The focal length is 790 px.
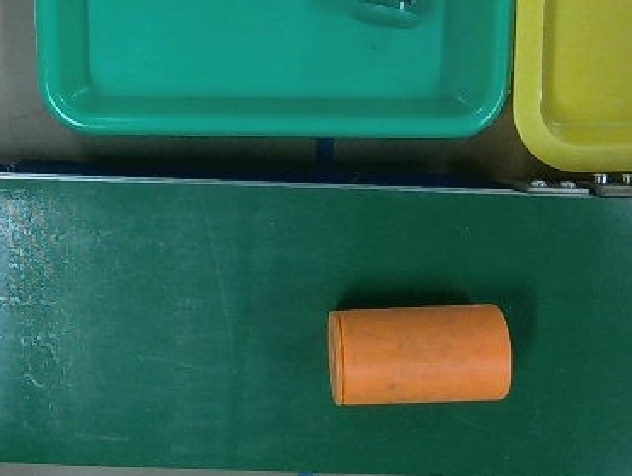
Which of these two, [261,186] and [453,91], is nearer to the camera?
[261,186]

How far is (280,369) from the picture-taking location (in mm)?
406

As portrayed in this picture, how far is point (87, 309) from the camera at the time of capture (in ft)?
1.288

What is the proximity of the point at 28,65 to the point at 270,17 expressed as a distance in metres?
0.138

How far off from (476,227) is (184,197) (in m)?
0.145

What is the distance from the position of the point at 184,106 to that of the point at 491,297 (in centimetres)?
19.2

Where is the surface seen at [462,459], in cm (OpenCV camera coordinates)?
(7.6, 11.6, 42.0)

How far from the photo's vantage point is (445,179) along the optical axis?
458 millimetres

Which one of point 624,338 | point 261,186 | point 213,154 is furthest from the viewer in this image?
point 213,154

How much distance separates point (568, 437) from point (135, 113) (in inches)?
11.22

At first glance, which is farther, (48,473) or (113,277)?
(48,473)

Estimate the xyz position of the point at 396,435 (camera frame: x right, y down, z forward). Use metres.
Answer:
(0.041, 0.103, 0.416)

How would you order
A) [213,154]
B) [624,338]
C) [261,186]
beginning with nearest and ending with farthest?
[261,186] < [624,338] < [213,154]

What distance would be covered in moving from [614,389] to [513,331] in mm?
61

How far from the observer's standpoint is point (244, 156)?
1.484 feet

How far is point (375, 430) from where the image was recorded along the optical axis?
0.415 m

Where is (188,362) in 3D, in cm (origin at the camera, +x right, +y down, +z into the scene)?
(-6.5, 6.4, 40.1)

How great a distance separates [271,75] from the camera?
1.457 ft

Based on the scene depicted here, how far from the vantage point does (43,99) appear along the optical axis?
1.361 ft

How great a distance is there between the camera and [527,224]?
40.2 cm

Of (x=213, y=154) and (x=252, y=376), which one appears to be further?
(x=213, y=154)

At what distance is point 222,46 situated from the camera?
43.9 cm

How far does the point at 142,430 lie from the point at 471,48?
0.271 metres
